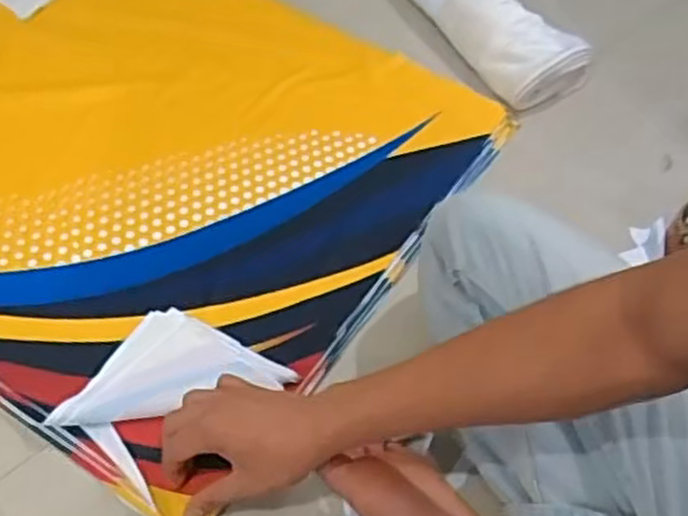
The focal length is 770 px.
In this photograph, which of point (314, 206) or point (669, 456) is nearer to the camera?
point (669, 456)

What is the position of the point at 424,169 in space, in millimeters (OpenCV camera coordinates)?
(90, -98, 841)

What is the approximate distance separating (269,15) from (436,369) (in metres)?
0.597

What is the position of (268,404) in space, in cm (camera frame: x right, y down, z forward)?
(-5.5, 10.8, 56.9)

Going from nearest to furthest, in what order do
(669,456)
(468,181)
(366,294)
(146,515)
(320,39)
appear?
(669,456) → (146,515) → (366,294) → (468,181) → (320,39)

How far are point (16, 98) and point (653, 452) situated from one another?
736 mm

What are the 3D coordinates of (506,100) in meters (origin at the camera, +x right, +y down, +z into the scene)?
(0.199, -0.192, 0.924)

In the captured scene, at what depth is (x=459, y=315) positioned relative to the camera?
62.0cm

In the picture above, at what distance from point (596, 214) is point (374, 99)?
11.57 inches

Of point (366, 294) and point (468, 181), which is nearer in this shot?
point (366, 294)

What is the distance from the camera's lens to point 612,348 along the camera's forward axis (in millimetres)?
448

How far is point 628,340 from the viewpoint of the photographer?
0.443m

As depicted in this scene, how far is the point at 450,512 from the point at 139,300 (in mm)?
335

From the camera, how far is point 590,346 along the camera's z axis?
0.454 metres

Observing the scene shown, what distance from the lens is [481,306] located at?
24.09 inches

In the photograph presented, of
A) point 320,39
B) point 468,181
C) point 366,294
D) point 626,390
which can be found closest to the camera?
point 626,390

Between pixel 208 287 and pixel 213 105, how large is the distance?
26.8 cm

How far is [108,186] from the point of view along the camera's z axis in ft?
2.580

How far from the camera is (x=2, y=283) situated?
0.717 meters

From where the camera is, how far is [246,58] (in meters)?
0.890

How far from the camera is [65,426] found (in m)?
0.635

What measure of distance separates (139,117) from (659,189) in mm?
611

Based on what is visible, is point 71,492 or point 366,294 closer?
point 71,492
